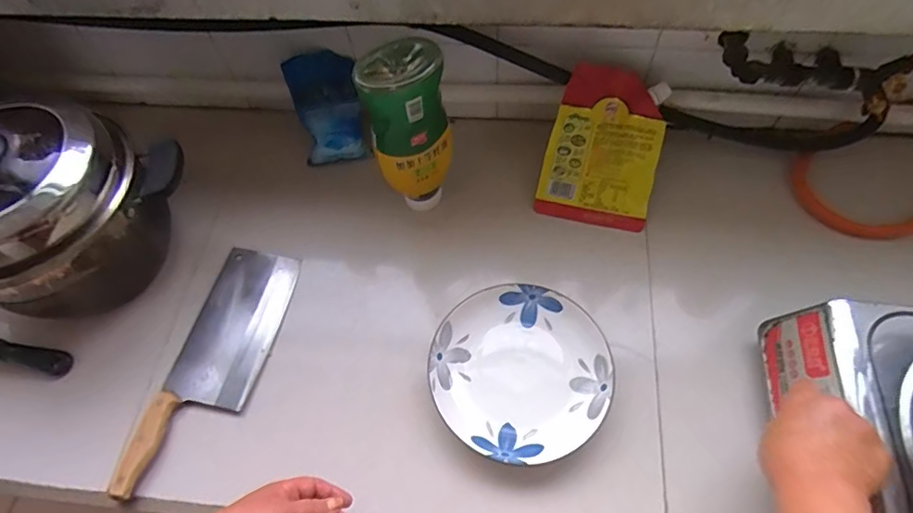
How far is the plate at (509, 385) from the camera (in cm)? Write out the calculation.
Endpoints: (426, 374), (615, 374)
True size: about 21.2 cm
Apparent size = 615 - 426 = 189 px
Focal length: about 520 px
Depth = focal length * true size / apparent size = 520 * 21.2 / 189 = 58.3 cm
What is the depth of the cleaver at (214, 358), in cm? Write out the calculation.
Endpoints: (254, 250), (128, 499)
True size: about 33.8 cm
Apparent size = sqrt((254 - 128)^2 + (499 - 250)^2) = 279 px
Depth = focal length * true size / apparent size = 520 * 33.8 / 279 = 63.0 cm
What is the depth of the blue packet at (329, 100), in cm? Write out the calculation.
Endpoints: (315, 50), (333, 163)
True size: about 15.9 cm
Apparent size = sqrt((333 - 315)^2 + (163 - 50)^2) = 114 px
Depth = focal length * true size / apparent size = 520 * 15.9 / 114 = 72.5 cm
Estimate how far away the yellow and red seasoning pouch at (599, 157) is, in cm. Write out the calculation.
Endpoints: (621, 68), (586, 223)
True size: about 20.5 cm
Apparent size = sqrt((621 - 586)^2 + (223 - 68)^2) = 159 px
Depth = focal length * true size / apparent size = 520 * 20.5 / 159 = 67.0 cm
